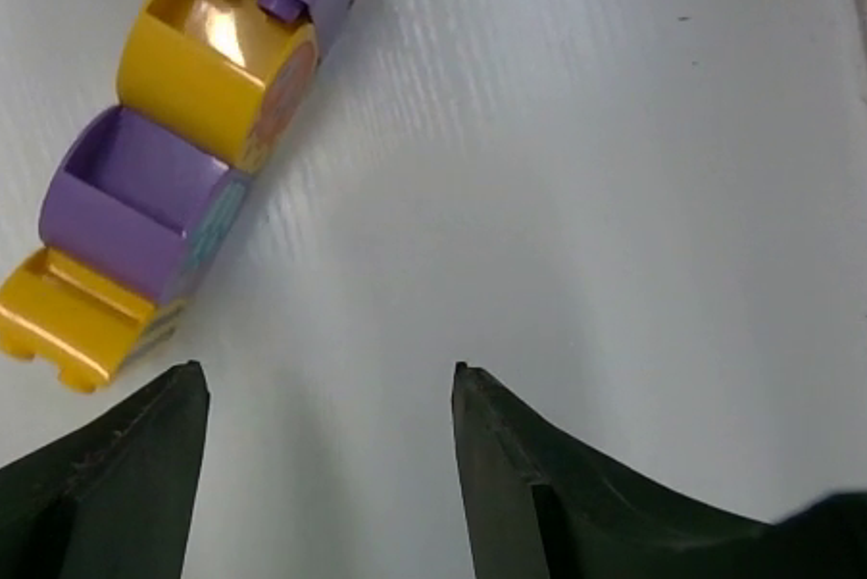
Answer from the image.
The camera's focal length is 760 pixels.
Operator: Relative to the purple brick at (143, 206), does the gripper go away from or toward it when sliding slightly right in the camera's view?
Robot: away from
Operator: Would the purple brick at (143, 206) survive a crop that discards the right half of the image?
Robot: yes
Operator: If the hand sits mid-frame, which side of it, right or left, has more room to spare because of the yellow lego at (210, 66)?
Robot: right
